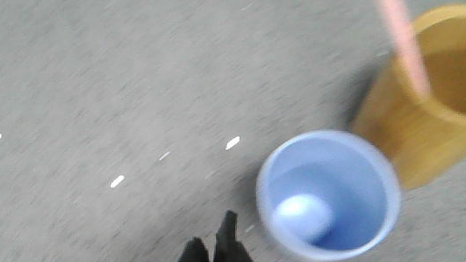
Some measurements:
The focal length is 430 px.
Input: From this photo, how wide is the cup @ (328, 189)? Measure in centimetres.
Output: Something like 8.3 centimetres.
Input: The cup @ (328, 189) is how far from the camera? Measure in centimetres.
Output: The depth is 33.1 centimetres.
